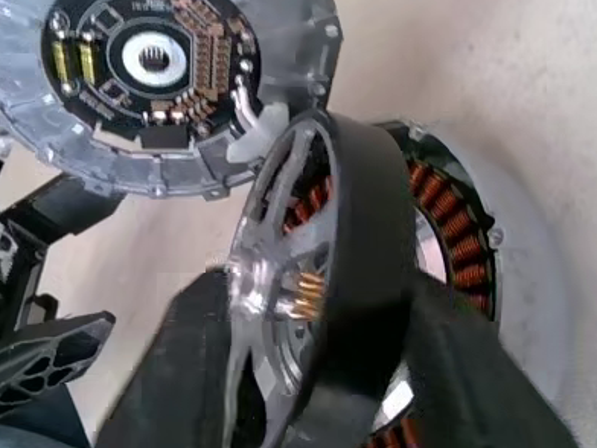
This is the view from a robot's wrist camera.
**Question:** Compare the lid at pixel (140, 55) with the spoked rotor at pixel (354, 201): which one is closer to the camera?
(1) the lid
(2) the spoked rotor
**Answer:** (2) the spoked rotor

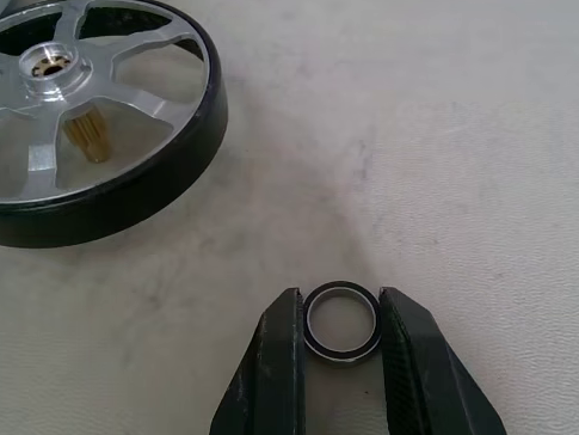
**Question:** Compare the point at (394, 368) with the rotor at pixel (59, 116): which one is closer to the camera?
(1) the rotor at pixel (59, 116)
(2) the point at (394, 368)
**Answer:** (2) the point at (394, 368)

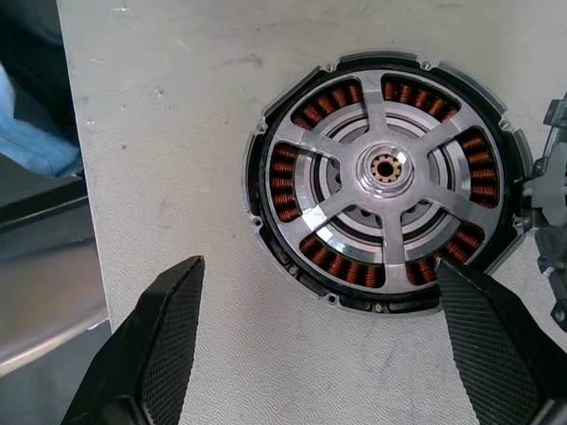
**Question:** Compare the point at (180, 272) with the point at (467, 213): which one is closer to the camera?
(1) the point at (180, 272)
(2) the point at (467, 213)
**Answer:** (1) the point at (180, 272)

